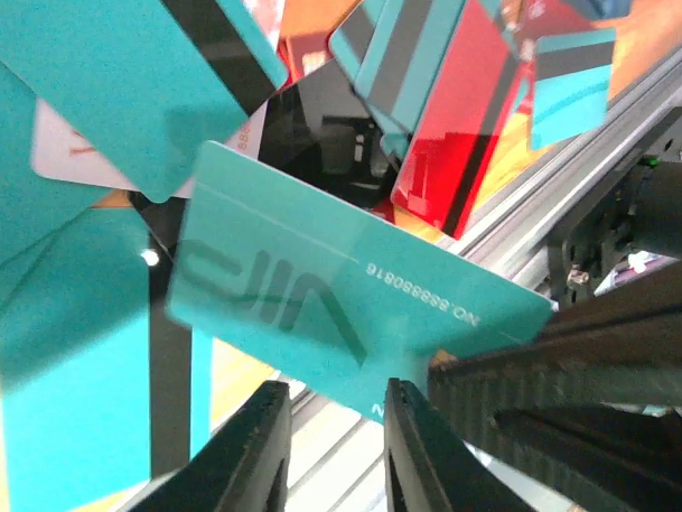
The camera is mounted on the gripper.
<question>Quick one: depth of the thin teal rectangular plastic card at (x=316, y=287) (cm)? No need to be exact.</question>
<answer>10cm</answer>
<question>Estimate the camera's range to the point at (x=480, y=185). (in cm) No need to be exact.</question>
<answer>20cm</answer>
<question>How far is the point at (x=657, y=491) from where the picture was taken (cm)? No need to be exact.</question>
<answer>9cm</answer>
